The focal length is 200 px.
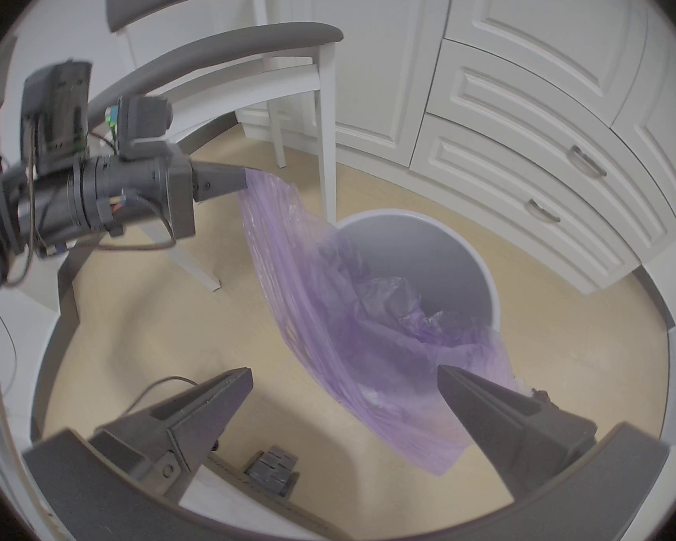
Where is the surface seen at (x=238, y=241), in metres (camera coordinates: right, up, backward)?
(-0.283, 0.084, -0.538)

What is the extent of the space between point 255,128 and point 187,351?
90.6cm

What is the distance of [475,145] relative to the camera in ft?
1.27

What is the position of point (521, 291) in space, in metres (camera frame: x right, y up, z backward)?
(0.526, -0.061, -0.453)

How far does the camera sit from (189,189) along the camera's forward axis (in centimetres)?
11.4

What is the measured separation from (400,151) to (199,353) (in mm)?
749

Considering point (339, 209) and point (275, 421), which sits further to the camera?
point (339, 209)

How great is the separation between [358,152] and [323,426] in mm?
756

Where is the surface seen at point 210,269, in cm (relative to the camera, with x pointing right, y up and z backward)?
(-34.7, 0.1, -49.5)

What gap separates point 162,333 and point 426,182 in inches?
34.08

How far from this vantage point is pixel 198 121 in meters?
0.18

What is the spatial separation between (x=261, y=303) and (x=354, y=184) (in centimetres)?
47.4

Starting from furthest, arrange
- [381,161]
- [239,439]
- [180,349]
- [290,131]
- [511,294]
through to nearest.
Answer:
[290,131]
[381,161]
[511,294]
[180,349]
[239,439]

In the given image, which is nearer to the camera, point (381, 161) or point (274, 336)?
point (274, 336)

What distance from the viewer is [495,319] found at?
0.19 metres

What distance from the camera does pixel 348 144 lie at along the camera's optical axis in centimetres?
60.0

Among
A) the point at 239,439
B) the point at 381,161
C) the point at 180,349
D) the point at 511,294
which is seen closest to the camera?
the point at 239,439

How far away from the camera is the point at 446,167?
48.5cm

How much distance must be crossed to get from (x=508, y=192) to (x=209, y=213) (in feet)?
2.98

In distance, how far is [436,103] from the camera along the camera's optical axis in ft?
1.18

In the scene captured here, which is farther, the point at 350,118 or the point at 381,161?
the point at 381,161

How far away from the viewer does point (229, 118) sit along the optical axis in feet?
2.80

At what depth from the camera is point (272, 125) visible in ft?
1.78
